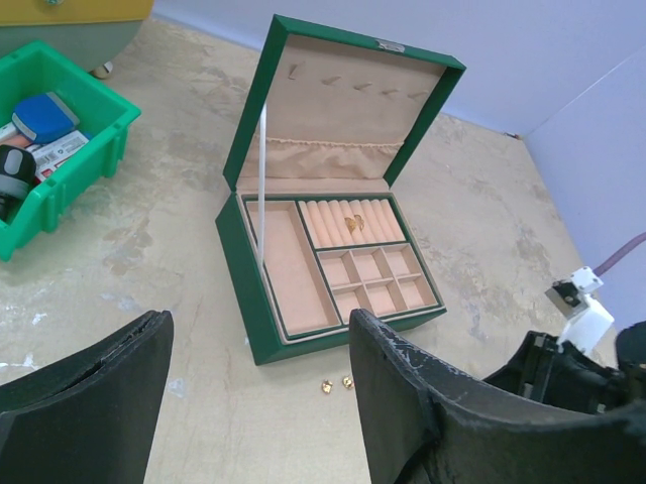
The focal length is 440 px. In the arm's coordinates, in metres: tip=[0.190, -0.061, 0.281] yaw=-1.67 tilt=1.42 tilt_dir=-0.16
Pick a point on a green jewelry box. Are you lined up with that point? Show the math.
Green jewelry box: pixel (351, 90)
Spot straight below the gripper: (135, 440)
Offset right in the picture ≈ 0.130 m
Offset up in the picture ≈ 0.312 m
Picture right, in the arm's axes = (cos(yaw), sin(yaw)) = (cos(-1.67), sin(-1.67)) = (-0.099, -0.995)
Picture up, in the arm's axes = (-sin(yaw), cos(yaw)) = (0.995, -0.099)
Move = offset right × picture right + offset up × picture up = 0.130 × (-0.099, -0.995) + 0.312 × (0.995, -0.099) = (0.298, -0.160) m
New position = tip + move = (0.190, -0.061) + (0.298, -0.160) = (0.488, -0.221) m
Distance to move = √(0.298² + (-0.160)²) = 0.338 m
Lined up (within 0.02 m)? 0.338 ≥ 0.02, so no
